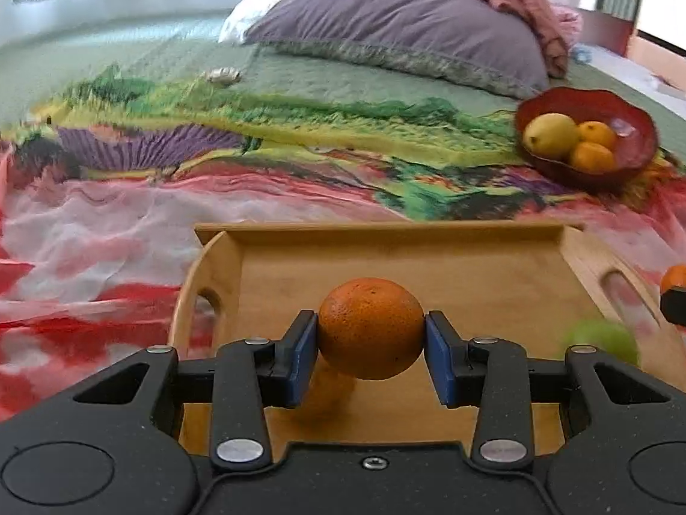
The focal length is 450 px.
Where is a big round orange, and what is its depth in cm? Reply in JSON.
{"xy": [371, 322], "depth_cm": 12.9}
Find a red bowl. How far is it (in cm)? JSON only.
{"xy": [635, 151], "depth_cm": 56.0}
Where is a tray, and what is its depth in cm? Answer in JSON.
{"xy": [518, 282], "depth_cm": 37.5}
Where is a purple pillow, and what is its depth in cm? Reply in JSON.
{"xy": [358, 8], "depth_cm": 90.0}
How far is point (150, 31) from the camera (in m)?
1.160
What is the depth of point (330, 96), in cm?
73.6
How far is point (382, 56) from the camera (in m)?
0.903
